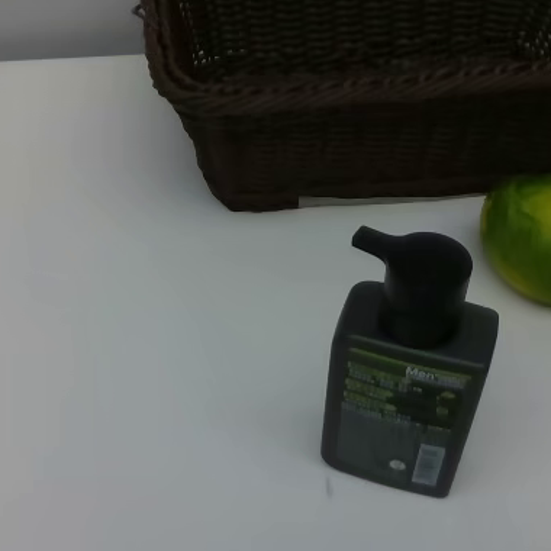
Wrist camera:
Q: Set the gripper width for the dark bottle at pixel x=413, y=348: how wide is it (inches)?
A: ~2.4 in
